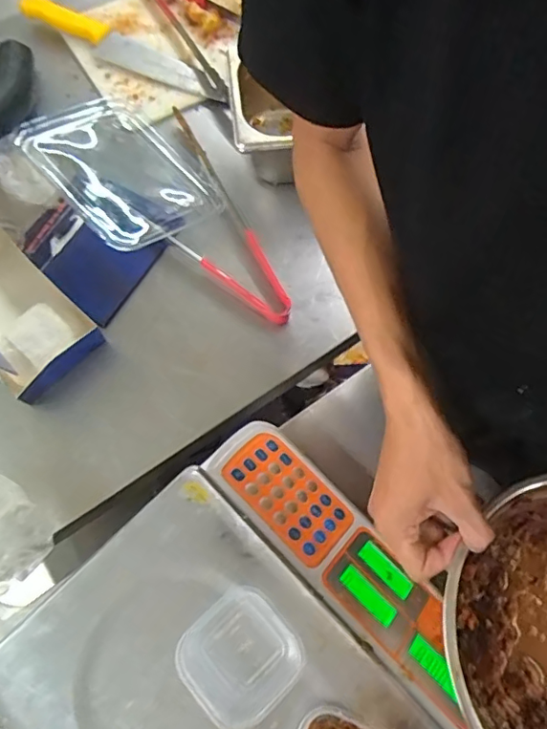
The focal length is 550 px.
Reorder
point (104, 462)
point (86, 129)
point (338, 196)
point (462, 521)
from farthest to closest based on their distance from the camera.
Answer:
point (86, 129) > point (104, 462) > point (338, 196) > point (462, 521)

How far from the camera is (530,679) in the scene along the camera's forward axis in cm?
43.9

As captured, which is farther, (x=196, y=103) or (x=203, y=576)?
(x=196, y=103)

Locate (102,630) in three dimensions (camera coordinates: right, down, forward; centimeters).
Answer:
(-13.3, 20.7, 44.0)

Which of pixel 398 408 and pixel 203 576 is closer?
pixel 398 408

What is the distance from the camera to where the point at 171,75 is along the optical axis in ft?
2.521

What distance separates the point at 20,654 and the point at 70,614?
45 mm

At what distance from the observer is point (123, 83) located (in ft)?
2.472

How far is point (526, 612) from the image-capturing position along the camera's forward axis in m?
0.460

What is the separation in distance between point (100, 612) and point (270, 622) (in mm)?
133

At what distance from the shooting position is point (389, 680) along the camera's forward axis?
1.449 feet

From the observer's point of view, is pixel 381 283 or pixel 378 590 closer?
pixel 381 283

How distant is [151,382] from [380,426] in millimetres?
268

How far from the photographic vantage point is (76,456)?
60.0cm

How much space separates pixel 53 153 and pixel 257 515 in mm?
513

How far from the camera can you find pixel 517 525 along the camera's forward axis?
474 mm

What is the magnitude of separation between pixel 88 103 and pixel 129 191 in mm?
169

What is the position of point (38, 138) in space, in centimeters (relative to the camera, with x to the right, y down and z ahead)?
(-29.4, -28.4, 68.5)

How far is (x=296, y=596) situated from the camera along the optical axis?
0.441 meters

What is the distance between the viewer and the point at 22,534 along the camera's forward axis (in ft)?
1.849

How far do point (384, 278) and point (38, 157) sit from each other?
0.491 m

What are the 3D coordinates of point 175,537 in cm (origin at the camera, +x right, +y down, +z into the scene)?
(-8.1, 14.3, 46.1)

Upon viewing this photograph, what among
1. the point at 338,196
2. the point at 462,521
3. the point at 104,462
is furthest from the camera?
the point at 104,462
